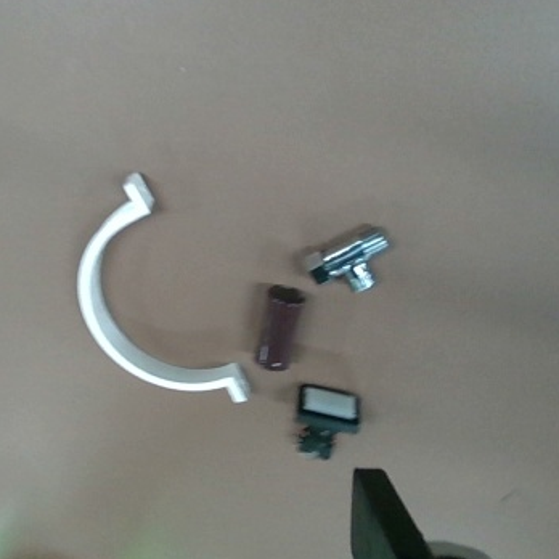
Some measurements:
Q1. Along the tool's pointing axis, how far past the tip is the brown block? Use a full sentence.
A1. Measured along the approach axis, the fingertips are short of the brown block by 31.1 centimeters.

Q2. Give me the side offset to the brown block, measured from the fingertips. Use a full sentence.
A2. The TCP must translate sideways to align with the brown block, by 6.5 centimeters right.

Q3. the small chrome fitting less than 70 centimeters from the end effector fingertips
True or false?
A3. true

